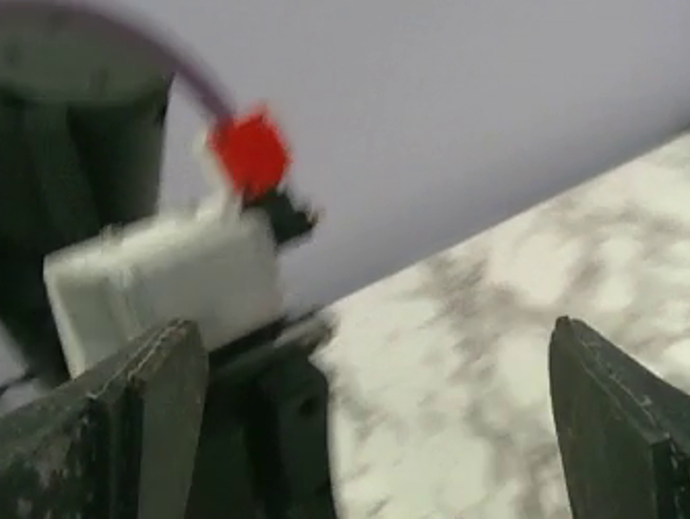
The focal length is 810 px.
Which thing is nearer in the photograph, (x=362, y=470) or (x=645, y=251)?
(x=362, y=470)

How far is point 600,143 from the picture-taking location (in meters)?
0.814

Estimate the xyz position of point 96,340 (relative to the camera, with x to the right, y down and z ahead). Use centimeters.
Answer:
(-5.9, 1.9, 19.8)

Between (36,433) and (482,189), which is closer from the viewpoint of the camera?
(36,433)

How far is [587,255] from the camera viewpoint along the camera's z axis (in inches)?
26.43

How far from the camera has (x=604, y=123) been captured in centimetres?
80.5

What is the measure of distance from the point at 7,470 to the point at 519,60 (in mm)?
726

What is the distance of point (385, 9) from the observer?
696 mm

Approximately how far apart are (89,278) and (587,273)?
529mm

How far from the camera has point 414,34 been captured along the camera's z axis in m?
0.713

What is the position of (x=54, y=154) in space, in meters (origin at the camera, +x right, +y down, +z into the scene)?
(-0.085, -0.031, 0.242)

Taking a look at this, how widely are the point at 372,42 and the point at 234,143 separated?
1.755 ft

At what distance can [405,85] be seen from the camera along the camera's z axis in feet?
2.402

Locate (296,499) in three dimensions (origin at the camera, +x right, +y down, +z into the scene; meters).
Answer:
(-0.014, 0.070, 0.242)

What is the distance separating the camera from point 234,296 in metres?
0.190

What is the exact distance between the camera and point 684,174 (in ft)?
2.348

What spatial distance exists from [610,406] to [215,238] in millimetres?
108

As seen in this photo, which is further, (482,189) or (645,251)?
(482,189)

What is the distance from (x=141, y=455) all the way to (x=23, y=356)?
186mm

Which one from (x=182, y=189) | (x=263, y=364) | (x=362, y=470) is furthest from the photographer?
(x=182, y=189)

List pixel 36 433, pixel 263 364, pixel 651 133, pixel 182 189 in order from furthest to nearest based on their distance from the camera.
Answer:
pixel 651 133, pixel 182 189, pixel 263 364, pixel 36 433

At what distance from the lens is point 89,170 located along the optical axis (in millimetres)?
249

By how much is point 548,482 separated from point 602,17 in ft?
1.526
